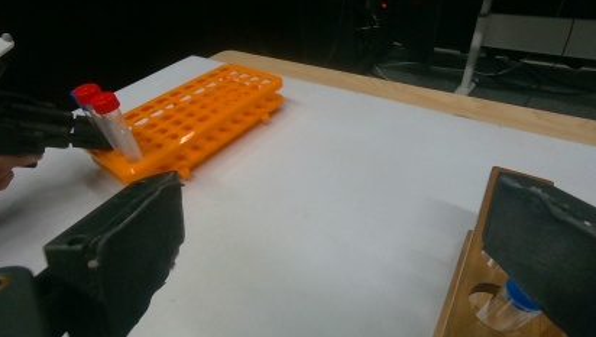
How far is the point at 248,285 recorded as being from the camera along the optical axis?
256mm

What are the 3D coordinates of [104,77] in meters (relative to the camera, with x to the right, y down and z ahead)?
(-0.682, -0.322, 1.106)

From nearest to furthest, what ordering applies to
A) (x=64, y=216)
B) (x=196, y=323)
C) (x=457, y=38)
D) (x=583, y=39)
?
1. (x=196, y=323)
2. (x=64, y=216)
3. (x=583, y=39)
4. (x=457, y=38)

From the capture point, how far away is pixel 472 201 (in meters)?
0.299

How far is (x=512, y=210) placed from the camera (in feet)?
0.246

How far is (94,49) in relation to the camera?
105.2 centimetres

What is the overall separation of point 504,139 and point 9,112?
1.719 ft

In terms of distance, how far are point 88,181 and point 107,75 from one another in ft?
2.989

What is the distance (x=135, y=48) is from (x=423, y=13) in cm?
136.3

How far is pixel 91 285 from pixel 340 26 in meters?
1.669

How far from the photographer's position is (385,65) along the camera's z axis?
199.6cm

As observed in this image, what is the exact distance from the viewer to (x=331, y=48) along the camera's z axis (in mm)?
1605

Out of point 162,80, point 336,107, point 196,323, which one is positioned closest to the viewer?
point 196,323

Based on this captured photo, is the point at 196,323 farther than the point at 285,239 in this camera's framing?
No

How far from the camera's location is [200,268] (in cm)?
27.3

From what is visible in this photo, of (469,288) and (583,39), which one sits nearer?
(469,288)

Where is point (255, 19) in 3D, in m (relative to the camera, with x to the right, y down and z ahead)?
(-0.223, -0.784, 1.643)

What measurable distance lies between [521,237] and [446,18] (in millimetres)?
2169

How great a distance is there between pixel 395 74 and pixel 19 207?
1.887 m

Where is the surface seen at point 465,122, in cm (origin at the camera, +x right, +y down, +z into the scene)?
(21.3, -5.9, 39.6)

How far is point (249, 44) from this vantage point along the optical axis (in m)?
1.753

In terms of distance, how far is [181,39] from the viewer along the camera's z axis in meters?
1.354

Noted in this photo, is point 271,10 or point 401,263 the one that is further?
point 271,10
